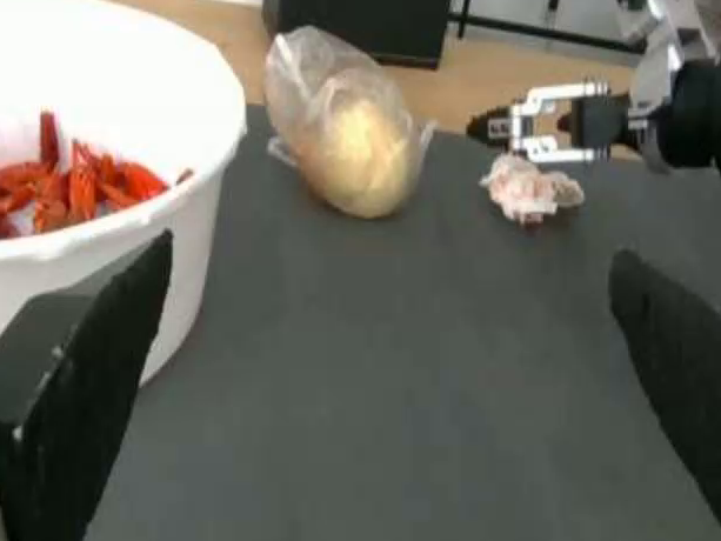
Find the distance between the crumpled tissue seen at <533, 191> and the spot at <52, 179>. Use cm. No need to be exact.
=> about 34 cm
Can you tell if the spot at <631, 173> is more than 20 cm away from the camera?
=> yes
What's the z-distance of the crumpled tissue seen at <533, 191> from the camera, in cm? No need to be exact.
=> about 46 cm
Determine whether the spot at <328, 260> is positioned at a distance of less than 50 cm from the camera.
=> yes
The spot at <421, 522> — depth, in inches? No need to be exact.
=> about 10 in
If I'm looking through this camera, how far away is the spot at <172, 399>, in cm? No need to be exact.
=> about 28 cm
